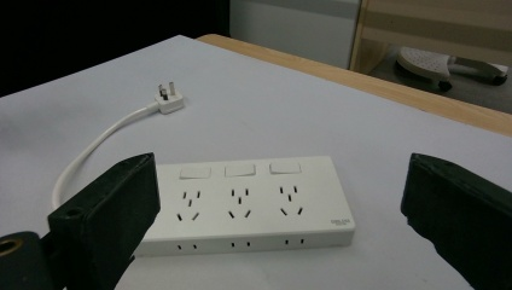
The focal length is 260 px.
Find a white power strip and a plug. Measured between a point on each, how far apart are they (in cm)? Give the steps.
White power strip: pixel (254, 202), depth ~ 22.8 cm
Plug: pixel (168, 100), depth ~ 37.7 cm
Difference in the image plane ~ 16.8 cm
Depth difference = 37.7 - 22.8 = 14.9 cm
Total distance = sqrt(difference in the image plane**2 + depth difference**2) = sqrt(16.8**2 + 14.9**2) = 22.5 cm
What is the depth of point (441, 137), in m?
0.318
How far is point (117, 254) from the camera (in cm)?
6.8
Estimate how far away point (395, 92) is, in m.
0.439
